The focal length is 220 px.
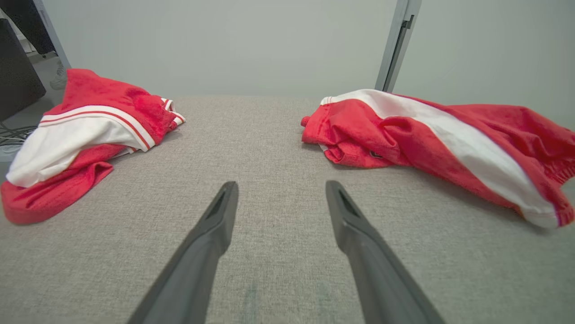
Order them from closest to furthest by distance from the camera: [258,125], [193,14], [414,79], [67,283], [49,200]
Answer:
[67,283], [49,200], [258,125], [193,14], [414,79]

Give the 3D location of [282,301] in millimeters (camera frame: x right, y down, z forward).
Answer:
(-4, 87, 148)

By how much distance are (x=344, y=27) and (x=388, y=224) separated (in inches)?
23.96

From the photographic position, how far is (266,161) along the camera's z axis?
248 mm

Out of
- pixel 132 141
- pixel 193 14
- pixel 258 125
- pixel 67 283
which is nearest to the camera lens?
pixel 67 283

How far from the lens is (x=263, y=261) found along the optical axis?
165 mm

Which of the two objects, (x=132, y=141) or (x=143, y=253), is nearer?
(x=143, y=253)

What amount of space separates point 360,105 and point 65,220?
328mm

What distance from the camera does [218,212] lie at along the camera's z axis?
0.084m

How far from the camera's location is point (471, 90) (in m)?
0.703

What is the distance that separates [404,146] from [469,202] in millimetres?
82

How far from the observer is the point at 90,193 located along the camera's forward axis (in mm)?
211

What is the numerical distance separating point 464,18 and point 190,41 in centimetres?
77.0

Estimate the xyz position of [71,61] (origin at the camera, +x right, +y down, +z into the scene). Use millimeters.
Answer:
(-659, -339, 631)

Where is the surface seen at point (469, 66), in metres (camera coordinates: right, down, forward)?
(0.567, -0.330, 0.660)

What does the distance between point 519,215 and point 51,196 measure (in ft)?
1.439

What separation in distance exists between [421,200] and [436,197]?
0.059 ft

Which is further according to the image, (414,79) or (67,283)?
(414,79)

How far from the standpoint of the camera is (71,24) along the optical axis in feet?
1.874

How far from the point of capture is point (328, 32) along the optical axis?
604 mm

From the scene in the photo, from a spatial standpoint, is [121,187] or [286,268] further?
[121,187]

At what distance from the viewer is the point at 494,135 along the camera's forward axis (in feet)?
0.607

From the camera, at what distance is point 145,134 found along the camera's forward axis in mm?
255
